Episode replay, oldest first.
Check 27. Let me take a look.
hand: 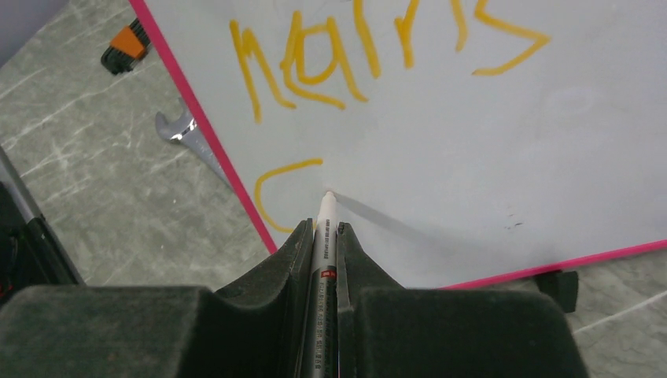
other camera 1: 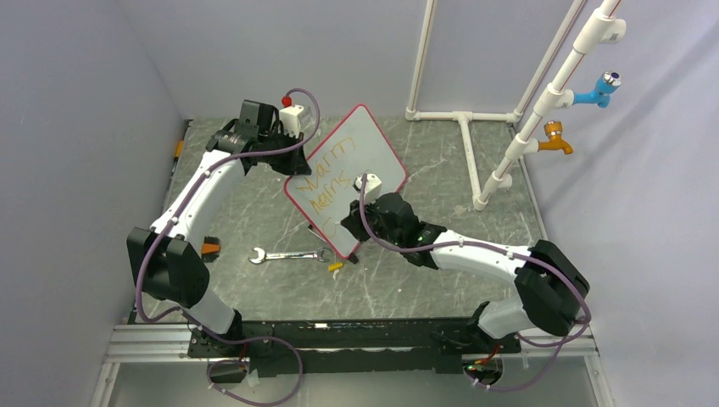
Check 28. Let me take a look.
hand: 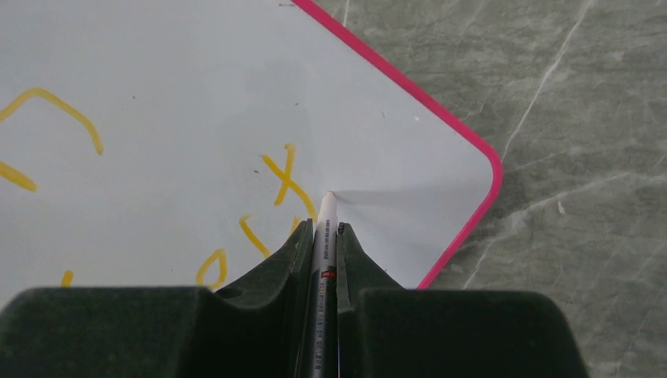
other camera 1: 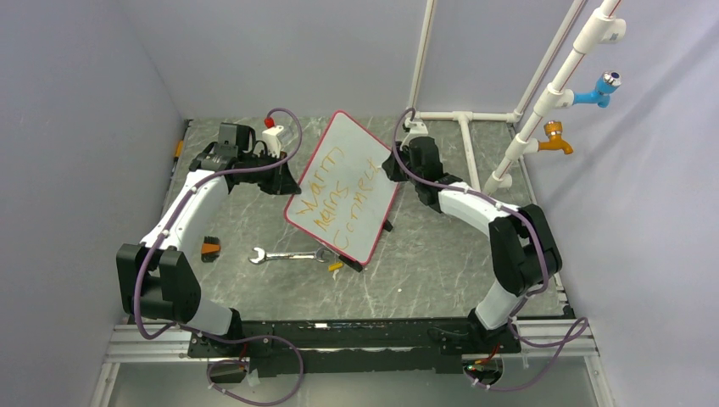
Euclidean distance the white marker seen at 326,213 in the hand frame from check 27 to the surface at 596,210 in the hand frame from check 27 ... 166 millimetres.
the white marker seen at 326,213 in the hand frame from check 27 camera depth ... 156 millimetres.
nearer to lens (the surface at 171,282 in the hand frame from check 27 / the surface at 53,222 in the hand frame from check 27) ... The surface at 171,282 in the hand frame from check 27.
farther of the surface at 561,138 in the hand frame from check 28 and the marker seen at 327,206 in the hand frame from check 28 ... The surface at 561,138 in the hand frame from check 28.
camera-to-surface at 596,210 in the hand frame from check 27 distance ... 202 millimetres.
